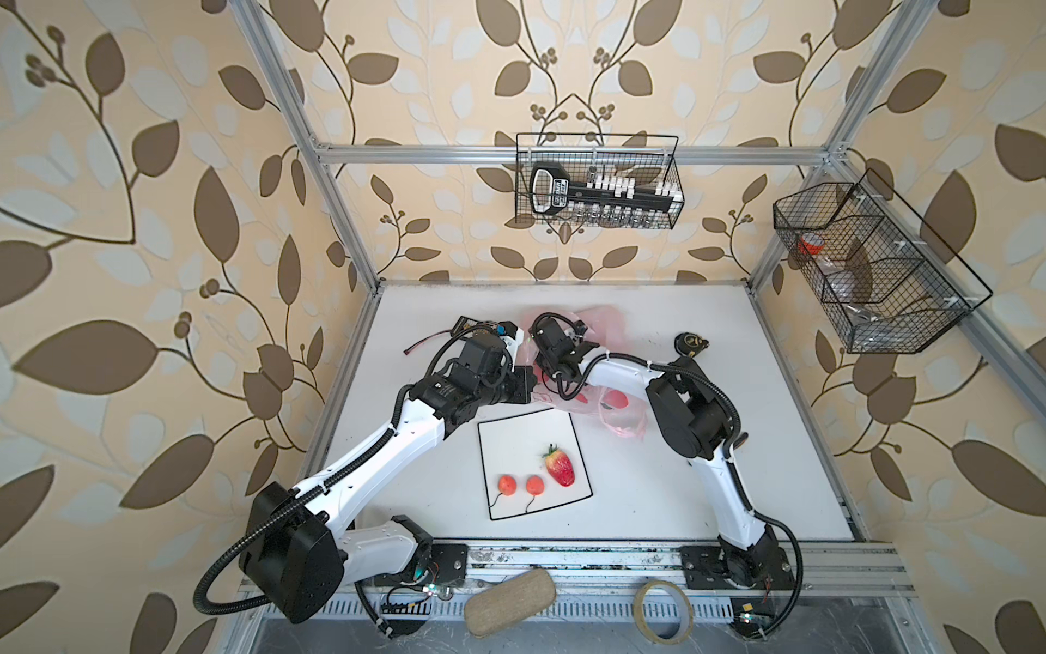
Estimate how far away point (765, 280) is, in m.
1.223
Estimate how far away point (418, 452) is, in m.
0.525
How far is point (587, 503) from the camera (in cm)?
81.6
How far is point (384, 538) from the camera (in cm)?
58.3
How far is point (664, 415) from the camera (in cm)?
57.6
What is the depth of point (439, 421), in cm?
53.3
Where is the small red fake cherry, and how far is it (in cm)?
(535, 484), 81.5 cm
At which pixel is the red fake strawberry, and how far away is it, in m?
(560, 468), 0.828 m
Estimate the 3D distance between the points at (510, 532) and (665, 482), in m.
0.340
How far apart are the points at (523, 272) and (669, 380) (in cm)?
71.5
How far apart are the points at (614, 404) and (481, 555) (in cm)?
39.9
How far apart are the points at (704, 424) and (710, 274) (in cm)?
77.6
